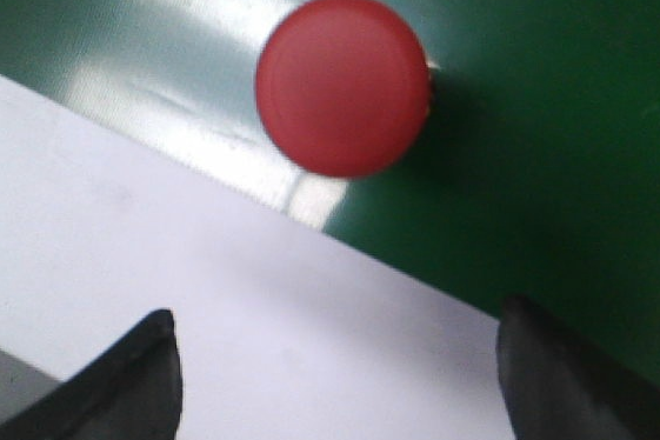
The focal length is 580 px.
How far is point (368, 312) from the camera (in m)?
0.28
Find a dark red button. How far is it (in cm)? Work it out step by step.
Location: (342, 85)
Endpoints: (281, 149), (406, 23)
Size in pixels = √((406 − 281)² + (149 − 23)²) = 177 px
Physical size ≈ 3.2 cm
Distance from the camera = focal length × physical size / size in pixels = 580 × 3.2 / 177 = 10.5 cm
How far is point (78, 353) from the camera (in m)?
0.30
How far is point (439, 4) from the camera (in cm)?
18.8
